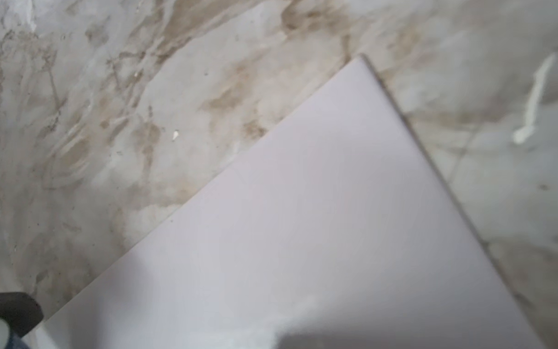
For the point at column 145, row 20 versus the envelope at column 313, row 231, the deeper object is the point at column 145, row 20.
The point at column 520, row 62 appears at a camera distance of 7.1 centimeters.
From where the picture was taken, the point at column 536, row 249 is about 6.8 centimeters away.
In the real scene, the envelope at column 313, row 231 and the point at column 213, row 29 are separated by 7.7 centimeters, point to point.
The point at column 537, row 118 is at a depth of 6.9 centimeters.
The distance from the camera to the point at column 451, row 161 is 7.6 centimeters.
